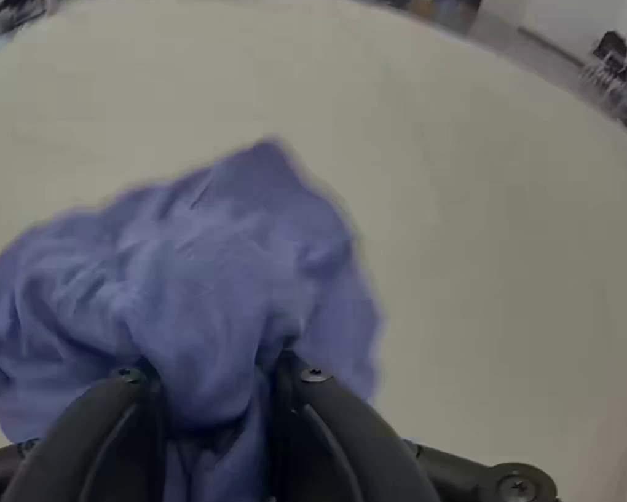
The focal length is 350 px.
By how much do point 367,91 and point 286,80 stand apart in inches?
5.02

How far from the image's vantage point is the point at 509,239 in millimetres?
376

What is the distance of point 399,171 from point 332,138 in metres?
0.09

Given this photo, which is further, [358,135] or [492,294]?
[358,135]

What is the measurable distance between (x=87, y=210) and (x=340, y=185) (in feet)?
0.79

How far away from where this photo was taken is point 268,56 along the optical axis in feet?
1.62

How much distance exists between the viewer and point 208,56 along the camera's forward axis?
0.46 m

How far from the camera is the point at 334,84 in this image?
0.48m

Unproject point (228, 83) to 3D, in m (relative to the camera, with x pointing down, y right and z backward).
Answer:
(-0.223, -0.106, -0.419)

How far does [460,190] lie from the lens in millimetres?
401

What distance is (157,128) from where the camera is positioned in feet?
1.10

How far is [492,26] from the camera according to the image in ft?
15.58

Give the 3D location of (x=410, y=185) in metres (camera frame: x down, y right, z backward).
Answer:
(-0.068, 0.109, -0.379)

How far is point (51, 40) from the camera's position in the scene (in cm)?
41.6

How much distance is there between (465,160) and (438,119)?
93 millimetres

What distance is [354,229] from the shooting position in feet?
1.05

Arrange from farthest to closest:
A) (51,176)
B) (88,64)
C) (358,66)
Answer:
(358,66)
(88,64)
(51,176)

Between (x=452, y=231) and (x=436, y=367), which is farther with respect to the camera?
(x=452, y=231)

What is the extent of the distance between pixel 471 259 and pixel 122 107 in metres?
0.42

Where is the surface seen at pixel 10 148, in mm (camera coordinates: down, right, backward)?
(-104, -319, -263)

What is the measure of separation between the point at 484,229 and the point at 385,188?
12.6 cm

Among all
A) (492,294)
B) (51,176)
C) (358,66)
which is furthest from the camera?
(358,66)

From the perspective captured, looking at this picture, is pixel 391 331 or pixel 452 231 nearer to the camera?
pixel 391 331
